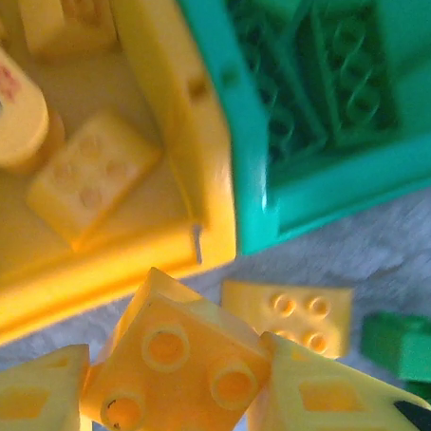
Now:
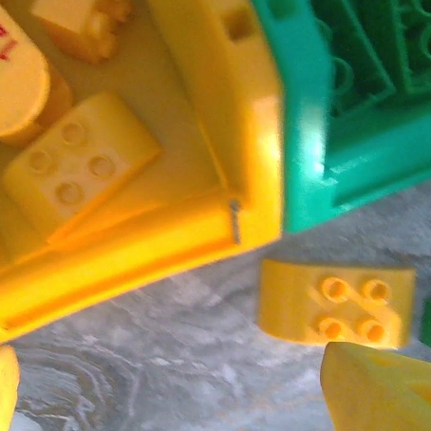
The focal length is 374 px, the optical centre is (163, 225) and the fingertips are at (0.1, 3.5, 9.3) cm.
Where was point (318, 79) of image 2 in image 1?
[259, 133]
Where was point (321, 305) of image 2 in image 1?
[272, 318]
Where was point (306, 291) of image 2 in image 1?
[259, 307]
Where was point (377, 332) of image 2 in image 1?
[319, 343]
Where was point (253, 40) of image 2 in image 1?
[209, 100]
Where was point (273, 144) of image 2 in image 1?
[226, 182]
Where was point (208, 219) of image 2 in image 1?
[175, 241]
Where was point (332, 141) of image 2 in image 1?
[273, 180]
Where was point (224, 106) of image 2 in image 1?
[187, 149]
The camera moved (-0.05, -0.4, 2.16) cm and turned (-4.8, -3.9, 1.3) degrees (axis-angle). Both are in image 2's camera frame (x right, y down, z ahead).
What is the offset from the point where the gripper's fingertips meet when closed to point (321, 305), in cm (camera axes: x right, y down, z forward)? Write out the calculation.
Same point in image 1: (272, 318)
Lens distortion: small
Corrected for the turn = (272, 318) rotated by (4.8, 3.9, -1.3) degrees = (300, 284)
Disparity in x = 300 - 321 = -21 px
Pixels from centre = 300 - 163 = 137 px
Depth = (focal length * move right - pixels from centre * move ahead) / disparity = (374 * (-0.05) - 137 * 2.16) / (-21) = (-18.7 - 295.92) / (-21) = -314.62 / (-21) = 15.0 cm
Right of the camera = (x - centre x) * depth / focal length = (321 - 163) * 15.0 / 374 = 6.3 cm
Down from the camera = (y - centre y) * depth / focal length = (305 - 225) * 15.0 / 374 = 3.2 cm
Offset = (right, down, depth) - fingertips = (6.3, 3.2, 15.0) - (0.1, 3.5, 9.3) = (6.2, -0.3, 5.7) cm
Between the fingers? no
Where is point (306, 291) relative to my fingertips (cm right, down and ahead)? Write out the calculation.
Same point in image 1: (259, 307)
Lens distortion: small
Corrected for the turn = (259, 307) rotated by (4.8, 3.9, -1.3) degrees = (287, 273)
Disparity in x = 287 - 306 = -19 px
Pixels from centre = 287 - 163 = 124 px
Depth = (focal length * move right - pixels from centre * move ahead) / disparity = (374 * (-0.05) - 124 * 2.16) / (-19) = (-18.7 - 267.84) / (-19) = -286.54 / (-19) = 15.1 cm
Right of the camera = (x - centre x) * depth / focal length = (306 - 163) * 15.1 / 374 = 5.8 cm
Down from the camera = (y - centre y) * depth / focal length = (291 - 225) * 15.1 / 374 = 2.7 cm
Offset = (right, down, depth) - fingertips = (5.8, 2.7, 15.1) - (0.1, 3.5, 9.3) = (5.7, -0.8, 5.8) cm
Between the fingers? no
